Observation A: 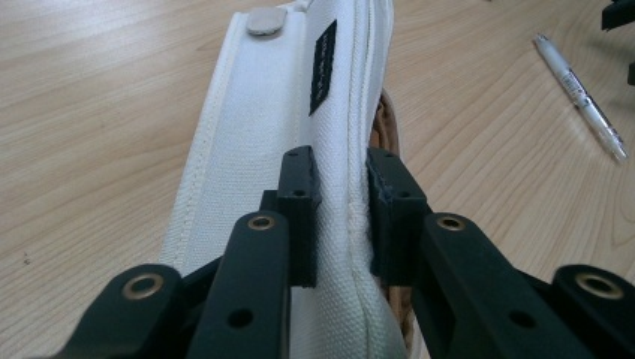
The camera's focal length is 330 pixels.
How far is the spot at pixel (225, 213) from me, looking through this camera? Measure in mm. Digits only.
165
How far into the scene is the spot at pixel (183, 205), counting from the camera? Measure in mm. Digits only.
167
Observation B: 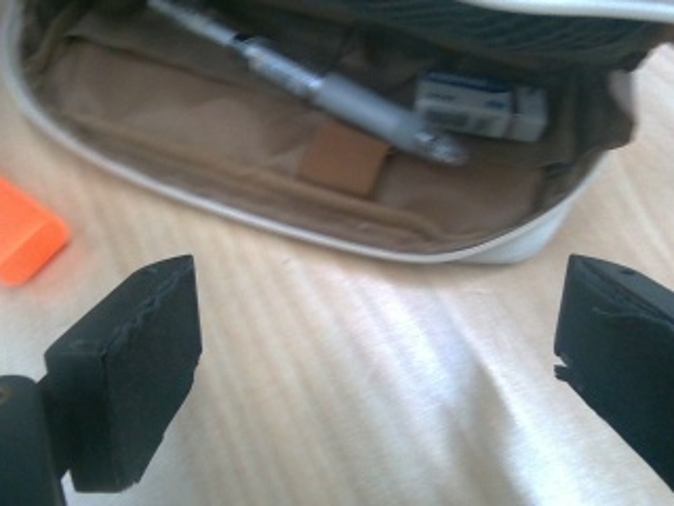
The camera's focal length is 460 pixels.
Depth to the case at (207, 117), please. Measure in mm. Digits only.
175
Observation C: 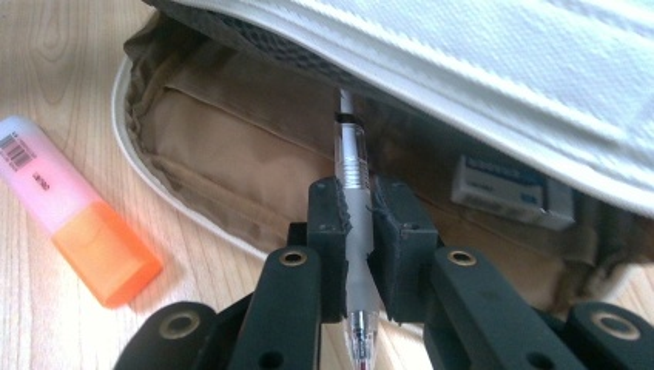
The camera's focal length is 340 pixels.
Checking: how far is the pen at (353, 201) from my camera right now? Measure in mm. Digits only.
94
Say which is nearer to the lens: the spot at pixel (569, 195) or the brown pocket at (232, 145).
spot at pixel (569, 195)
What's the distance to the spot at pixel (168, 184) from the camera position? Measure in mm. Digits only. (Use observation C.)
159
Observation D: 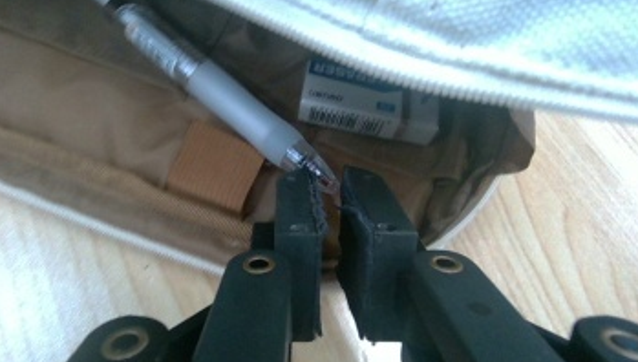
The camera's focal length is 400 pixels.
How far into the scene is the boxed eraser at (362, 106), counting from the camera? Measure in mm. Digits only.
125
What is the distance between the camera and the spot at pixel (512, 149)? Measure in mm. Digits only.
102
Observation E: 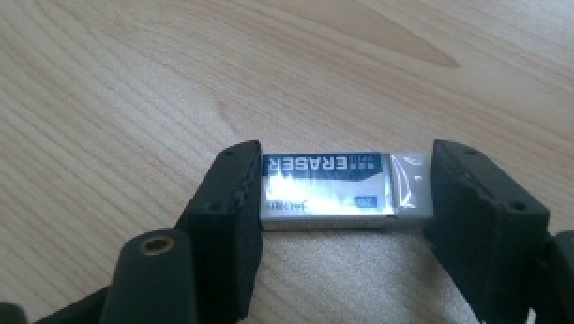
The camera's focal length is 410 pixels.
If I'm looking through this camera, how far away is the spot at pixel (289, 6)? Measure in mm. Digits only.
139
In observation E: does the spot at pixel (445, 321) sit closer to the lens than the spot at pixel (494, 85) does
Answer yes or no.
Yes
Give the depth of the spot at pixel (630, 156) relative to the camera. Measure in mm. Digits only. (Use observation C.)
64
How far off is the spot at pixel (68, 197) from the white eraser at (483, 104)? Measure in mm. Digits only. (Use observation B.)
149
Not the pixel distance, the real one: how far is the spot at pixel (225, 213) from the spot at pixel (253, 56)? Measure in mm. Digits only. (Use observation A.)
116
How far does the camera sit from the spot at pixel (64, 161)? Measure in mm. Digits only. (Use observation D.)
125
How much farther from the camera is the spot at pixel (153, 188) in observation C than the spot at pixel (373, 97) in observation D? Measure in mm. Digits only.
33
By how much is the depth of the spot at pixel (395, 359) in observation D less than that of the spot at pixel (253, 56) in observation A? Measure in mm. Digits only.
106
